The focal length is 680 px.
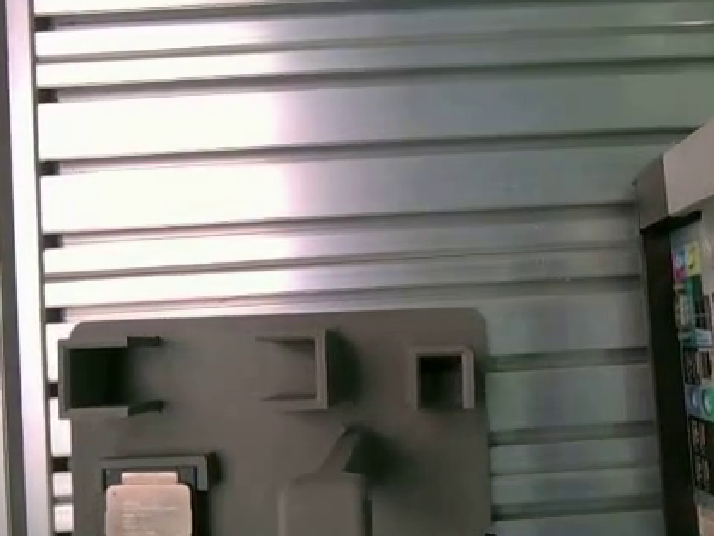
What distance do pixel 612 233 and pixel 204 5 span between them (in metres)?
0.254

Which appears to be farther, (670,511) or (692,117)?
(692,117)

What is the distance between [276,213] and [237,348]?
0.075m

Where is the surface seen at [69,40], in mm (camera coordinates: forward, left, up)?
(395, 155, 123)

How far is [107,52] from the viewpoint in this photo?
1.287ft

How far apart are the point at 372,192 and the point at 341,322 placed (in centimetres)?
7.2

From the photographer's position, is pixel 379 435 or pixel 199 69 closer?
pixel 379 435

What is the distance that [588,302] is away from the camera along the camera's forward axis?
1.169 ft

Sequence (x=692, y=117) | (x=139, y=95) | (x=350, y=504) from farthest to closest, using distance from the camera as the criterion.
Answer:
(x=139, y=95) > (x=692, y=117) > (x=350, y=504)

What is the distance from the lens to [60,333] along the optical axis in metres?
0.379

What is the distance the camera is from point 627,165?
361 mm

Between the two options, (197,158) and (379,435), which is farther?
(197,158)

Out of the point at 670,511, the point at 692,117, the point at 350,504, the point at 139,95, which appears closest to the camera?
the point at 350,504

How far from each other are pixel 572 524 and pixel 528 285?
131mm

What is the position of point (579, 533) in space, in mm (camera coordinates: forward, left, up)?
(344, -119, -142)

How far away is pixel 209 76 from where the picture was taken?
0.386 metres

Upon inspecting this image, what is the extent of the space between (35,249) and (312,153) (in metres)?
0.158

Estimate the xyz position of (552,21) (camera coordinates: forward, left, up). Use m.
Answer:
(0.371, -0.107, 0.135)

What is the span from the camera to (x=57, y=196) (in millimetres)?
386

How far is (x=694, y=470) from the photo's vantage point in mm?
323

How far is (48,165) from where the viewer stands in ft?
1.283

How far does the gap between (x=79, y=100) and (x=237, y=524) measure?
245mm

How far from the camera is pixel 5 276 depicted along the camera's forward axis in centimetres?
38.5
